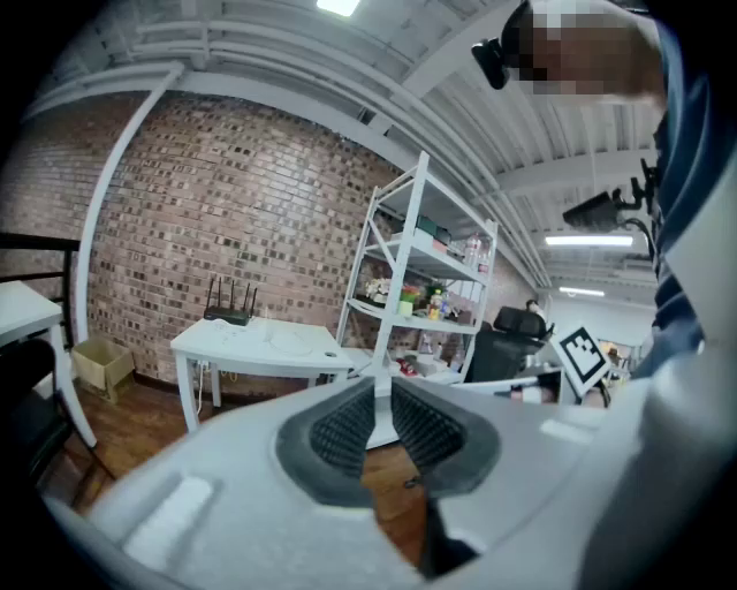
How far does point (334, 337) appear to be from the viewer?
53.83 inches

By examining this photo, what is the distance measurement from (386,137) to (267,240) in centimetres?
143.2

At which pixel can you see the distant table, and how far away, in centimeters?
[259,342], 72.6 centimeters

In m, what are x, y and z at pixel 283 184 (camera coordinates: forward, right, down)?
(1.030, -0.637, -0.769)

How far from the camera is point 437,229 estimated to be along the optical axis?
97.4cm

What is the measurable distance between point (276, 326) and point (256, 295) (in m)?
0.27

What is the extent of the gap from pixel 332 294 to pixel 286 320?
39.7 centimetres

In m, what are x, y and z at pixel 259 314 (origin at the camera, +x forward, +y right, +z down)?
(1.076, -0.795, 0.145)

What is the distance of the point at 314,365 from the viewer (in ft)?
2.36

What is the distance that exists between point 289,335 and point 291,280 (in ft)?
1.38

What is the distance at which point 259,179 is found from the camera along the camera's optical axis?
3.093 feet

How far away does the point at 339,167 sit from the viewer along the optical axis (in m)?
1.19

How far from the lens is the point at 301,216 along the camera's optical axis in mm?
1128

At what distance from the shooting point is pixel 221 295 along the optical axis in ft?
3.08

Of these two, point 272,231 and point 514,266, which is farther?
point 514,266

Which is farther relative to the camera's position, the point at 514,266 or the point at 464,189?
the point at 514,266

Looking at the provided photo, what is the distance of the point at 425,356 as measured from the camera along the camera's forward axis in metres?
1.51

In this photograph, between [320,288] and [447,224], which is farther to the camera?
[447,224]
